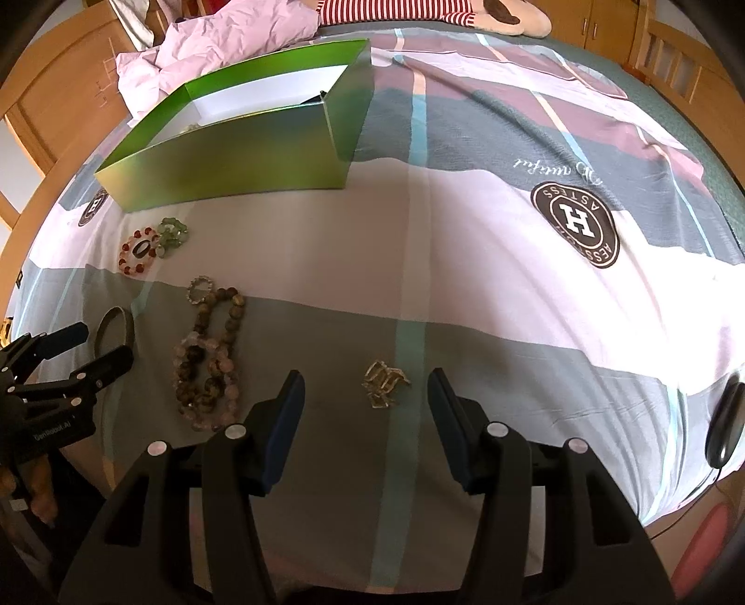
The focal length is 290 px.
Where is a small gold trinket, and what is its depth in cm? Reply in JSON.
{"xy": [381, 379], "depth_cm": 13.7}
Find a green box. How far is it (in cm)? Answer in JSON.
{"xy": [293, 144], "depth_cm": 16.4}
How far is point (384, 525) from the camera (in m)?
0.10
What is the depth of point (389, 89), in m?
0.28
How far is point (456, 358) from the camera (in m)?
0.14
